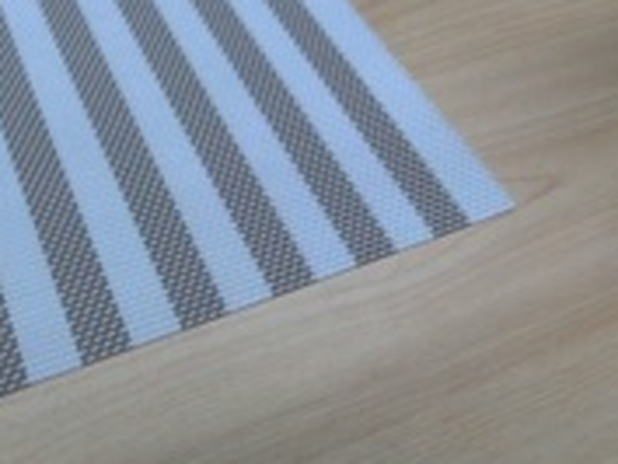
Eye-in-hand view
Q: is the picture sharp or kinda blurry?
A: it's a bit blurry and low-res overall.
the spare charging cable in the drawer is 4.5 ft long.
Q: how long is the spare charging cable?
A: 4.5 ft
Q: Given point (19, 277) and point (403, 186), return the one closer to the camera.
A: point (19, 277)
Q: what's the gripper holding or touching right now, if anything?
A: no gripper is visible in the photo, and nothing is seen being held.
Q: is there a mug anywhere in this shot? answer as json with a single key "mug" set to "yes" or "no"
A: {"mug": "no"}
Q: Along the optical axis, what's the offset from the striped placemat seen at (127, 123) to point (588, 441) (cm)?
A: -3.8
